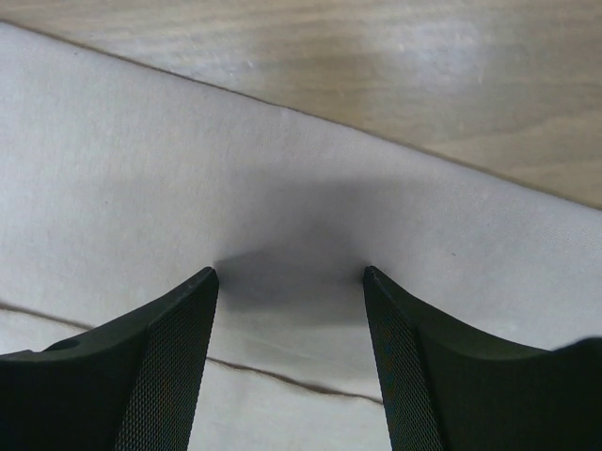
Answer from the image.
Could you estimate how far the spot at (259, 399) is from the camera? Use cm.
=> 17.6 centimeters
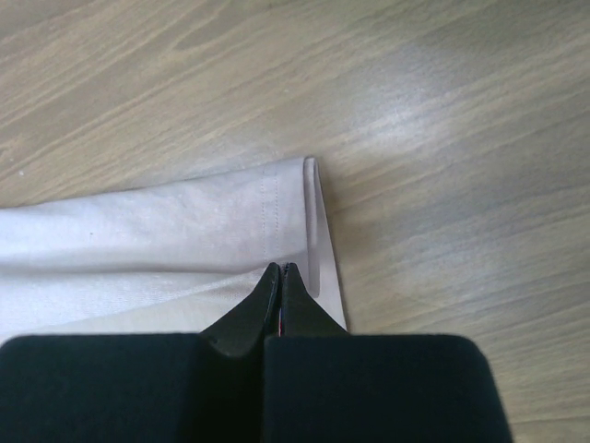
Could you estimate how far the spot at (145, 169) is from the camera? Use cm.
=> 22.6 centimeters
